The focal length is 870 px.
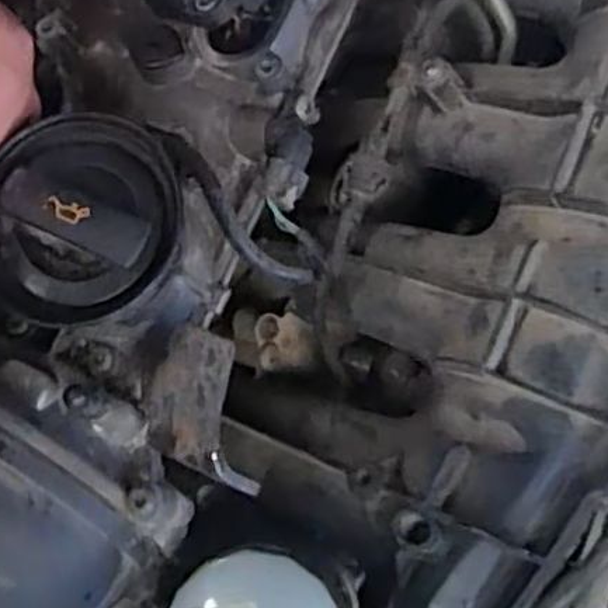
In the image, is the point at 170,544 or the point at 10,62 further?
the point at 170,544

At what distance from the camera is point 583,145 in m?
0.363

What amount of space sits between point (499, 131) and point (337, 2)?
95 millimetres

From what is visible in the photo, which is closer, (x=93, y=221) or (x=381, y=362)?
(x=93, y=221)

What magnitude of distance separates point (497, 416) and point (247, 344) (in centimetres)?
11.8

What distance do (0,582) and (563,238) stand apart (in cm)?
25.4

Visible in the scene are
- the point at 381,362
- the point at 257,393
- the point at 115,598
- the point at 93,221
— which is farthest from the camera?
the point at 381,362

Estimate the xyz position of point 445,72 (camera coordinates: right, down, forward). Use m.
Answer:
(0.062, -0.103, 0.386)

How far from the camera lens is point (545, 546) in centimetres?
33.1

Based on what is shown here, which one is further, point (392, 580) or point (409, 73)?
point (409, 73)

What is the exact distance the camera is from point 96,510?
330mm

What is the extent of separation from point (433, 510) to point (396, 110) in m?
0.176

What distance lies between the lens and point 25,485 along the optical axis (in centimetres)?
31.9

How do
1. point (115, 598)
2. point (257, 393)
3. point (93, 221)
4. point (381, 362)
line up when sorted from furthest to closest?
point (381, 362) > point (257, 393) > point (115, 598) > point (93, 221)

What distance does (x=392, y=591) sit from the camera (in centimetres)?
34.4

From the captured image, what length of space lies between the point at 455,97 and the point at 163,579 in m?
0.247

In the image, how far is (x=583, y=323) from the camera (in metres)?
0.343

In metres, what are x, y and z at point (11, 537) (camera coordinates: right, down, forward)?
(-0.106, 0.085, 0.315)

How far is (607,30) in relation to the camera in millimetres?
383

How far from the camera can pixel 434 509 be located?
334 mm

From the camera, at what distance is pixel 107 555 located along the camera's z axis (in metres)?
0.338

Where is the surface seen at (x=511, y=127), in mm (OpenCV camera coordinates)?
(92, -79, 392)

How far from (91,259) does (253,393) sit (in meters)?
0.104
